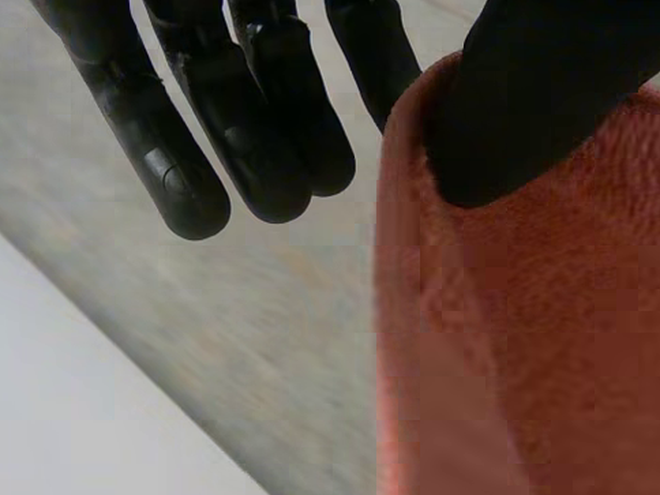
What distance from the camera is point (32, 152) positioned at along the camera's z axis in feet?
2.50

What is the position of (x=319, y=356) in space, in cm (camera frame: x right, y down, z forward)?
(-1.1, 12.1, 59.9)

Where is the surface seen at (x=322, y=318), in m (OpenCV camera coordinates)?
(-0.008, 0.079, 0.604)

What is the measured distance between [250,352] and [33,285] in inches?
12.30

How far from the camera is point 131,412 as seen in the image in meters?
0.59

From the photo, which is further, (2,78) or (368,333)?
(2,78)

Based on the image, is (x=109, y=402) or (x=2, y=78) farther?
(x=2, y=78)

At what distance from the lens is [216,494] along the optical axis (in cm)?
54.4

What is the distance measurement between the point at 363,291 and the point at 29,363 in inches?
14.51

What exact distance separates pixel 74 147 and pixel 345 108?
0.39 m

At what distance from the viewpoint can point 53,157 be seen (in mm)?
749

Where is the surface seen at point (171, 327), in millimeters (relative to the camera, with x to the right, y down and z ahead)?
(-194, 98, 659)

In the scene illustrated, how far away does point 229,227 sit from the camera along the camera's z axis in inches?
25.76

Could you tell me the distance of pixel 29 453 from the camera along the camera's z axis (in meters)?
0.48

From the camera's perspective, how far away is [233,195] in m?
0.65

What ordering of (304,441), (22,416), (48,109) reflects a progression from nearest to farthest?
(22,416) → (304,441) → (48,109)

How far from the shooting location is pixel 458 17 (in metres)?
0.61

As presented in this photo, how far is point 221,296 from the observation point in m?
0.64

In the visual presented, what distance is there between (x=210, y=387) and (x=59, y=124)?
0.44 m

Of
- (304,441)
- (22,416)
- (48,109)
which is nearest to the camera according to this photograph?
(22,416)

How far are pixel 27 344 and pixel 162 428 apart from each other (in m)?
0.18

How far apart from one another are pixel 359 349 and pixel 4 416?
34.7 cm

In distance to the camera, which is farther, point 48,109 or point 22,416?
point 48,109
